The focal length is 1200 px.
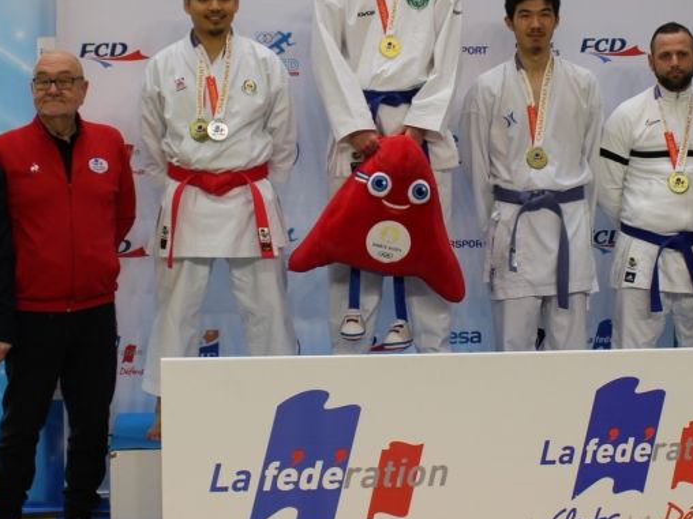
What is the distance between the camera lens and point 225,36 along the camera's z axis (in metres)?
4.30

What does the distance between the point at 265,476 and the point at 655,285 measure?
66.8 inches

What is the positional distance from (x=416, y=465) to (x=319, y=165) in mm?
1753

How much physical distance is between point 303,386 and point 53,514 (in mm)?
1772

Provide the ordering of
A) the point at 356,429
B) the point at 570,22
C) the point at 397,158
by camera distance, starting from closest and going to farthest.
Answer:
the point at 356,429 < the point at 397,158 < the point at 570,22

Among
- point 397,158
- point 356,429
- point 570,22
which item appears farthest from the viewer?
point 570,22

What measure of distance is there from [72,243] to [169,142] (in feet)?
2.06

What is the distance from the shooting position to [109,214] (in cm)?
395

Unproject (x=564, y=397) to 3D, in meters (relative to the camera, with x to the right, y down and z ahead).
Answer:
(0.62, 0.39, 3.41)

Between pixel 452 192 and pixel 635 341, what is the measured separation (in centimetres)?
89

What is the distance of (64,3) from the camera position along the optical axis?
463 centimetres

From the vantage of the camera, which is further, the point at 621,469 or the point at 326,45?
the point at 326,45

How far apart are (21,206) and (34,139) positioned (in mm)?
223

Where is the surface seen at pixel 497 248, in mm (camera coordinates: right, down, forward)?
(549, -40, 4373)

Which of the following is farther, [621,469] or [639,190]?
[639,190]

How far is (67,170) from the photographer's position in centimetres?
387

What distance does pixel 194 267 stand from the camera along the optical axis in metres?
4.31

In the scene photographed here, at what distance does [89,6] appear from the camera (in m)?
4.65

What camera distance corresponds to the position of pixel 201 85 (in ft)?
13.9

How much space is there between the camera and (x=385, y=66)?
427cm

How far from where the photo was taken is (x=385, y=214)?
4070 mm

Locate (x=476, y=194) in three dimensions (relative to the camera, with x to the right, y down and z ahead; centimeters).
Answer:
(48, -24, 445)

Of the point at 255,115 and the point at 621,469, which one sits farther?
the point at 255,115
